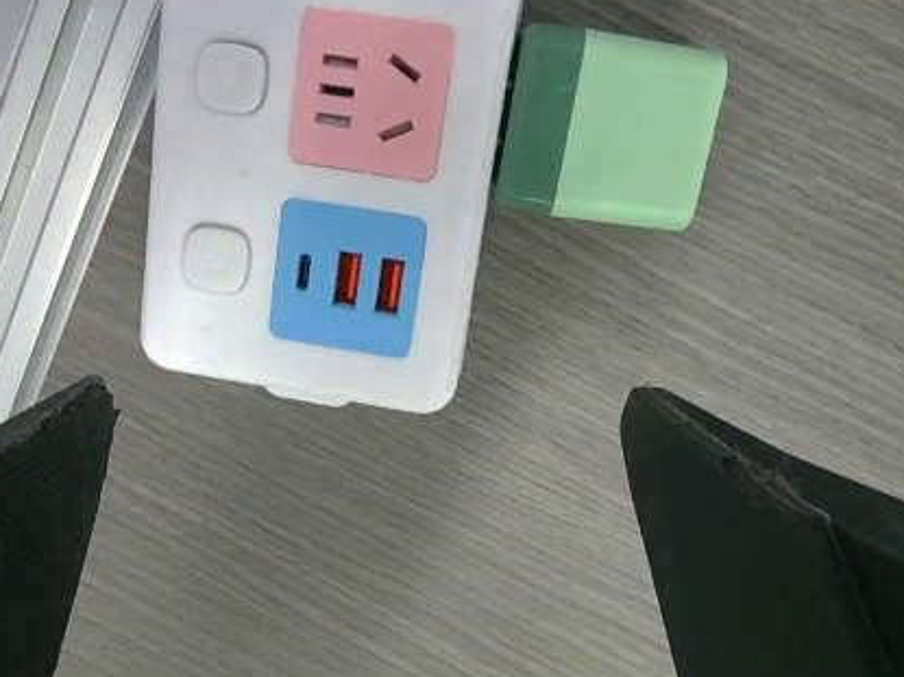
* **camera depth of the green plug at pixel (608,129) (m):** 0.18
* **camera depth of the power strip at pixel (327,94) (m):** 0.19
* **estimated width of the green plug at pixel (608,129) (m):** 0.05
